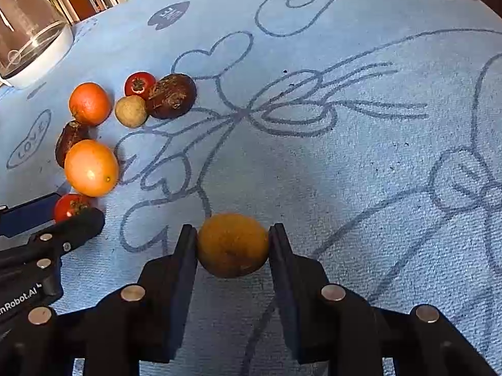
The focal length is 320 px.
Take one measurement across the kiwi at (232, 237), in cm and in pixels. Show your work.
Actual span ≈ 2.5 cm
Edge pixels: (232, 212), (232, 278)
Apparent span = 278 - 212 = 66 px
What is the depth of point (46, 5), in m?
0.409
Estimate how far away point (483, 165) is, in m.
0.126
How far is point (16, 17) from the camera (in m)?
0.371
